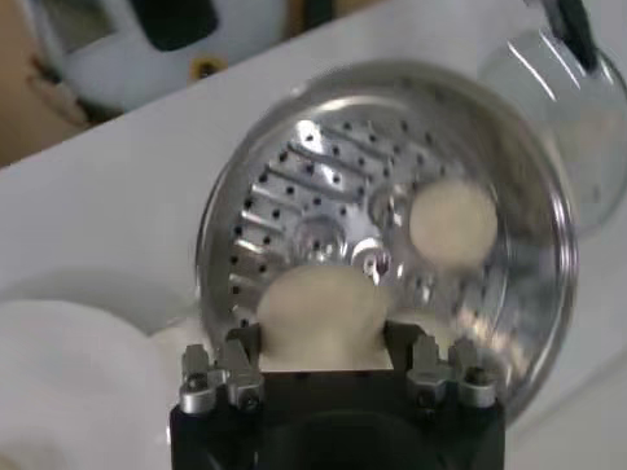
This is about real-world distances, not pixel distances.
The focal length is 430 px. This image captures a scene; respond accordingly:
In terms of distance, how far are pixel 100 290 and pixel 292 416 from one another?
0.387 m

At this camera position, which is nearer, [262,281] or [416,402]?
[416,402]

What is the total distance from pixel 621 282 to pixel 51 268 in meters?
0.757

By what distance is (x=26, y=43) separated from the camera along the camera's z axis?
3.579ft

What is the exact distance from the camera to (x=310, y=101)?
314mm

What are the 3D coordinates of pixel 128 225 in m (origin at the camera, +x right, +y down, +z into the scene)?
(-0.201, -0.010, 0.464)

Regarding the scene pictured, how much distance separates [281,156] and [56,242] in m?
0.274

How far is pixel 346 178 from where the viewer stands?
1.203ft

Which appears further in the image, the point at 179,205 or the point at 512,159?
the point at 179,205

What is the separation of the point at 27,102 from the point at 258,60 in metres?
0.915

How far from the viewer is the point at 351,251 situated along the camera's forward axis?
37.2 cm

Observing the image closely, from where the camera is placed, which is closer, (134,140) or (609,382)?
(134,140)

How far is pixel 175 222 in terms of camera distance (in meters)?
0.476

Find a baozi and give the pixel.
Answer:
[318, 307]

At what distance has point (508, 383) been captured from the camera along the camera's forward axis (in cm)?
34.8

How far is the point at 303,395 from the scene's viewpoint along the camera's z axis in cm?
15.2

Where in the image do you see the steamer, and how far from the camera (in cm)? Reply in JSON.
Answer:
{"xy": [285, 165], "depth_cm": 35.0}

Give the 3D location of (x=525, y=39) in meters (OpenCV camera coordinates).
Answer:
(0.279, -0.258, 0.562)

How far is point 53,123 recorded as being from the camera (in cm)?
111.2
